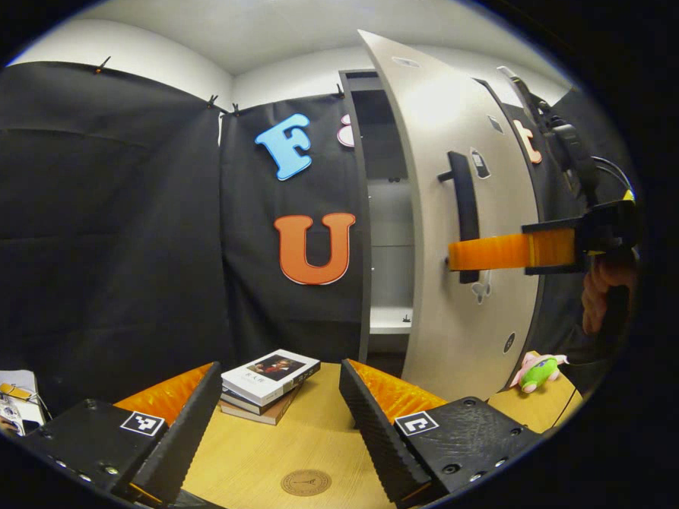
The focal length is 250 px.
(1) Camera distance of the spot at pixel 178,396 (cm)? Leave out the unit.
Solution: 7.7
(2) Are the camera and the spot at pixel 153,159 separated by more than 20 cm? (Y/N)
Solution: Y.
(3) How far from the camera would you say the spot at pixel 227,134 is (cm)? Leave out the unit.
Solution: 89.8
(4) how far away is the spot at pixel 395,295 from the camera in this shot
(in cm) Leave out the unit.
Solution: 69.7
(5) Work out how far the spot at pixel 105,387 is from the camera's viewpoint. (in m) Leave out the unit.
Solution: 0.332
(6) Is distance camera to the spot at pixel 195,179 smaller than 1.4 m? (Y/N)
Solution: Y.
